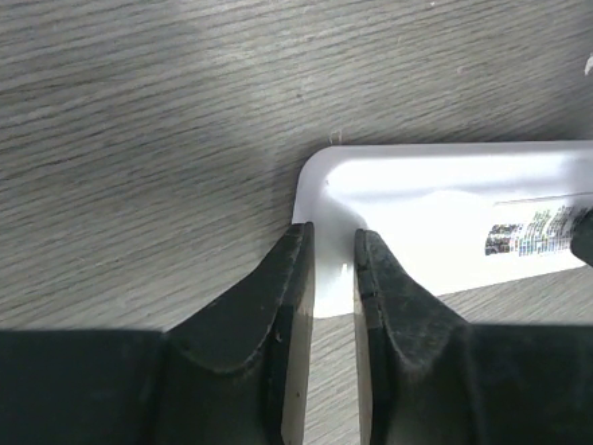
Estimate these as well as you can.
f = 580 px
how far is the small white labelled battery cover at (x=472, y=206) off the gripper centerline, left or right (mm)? Right 42 mm
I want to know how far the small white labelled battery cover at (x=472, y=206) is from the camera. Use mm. 169 mm
